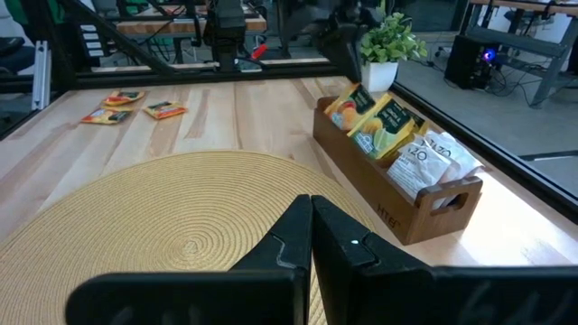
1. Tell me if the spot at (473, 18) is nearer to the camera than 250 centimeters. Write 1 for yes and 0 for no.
0
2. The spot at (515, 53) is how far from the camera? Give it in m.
3.266
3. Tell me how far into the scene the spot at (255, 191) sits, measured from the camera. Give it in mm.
356
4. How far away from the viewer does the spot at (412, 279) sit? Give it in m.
0.037
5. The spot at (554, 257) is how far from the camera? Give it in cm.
27.6
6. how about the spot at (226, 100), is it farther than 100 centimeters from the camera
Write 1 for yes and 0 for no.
0
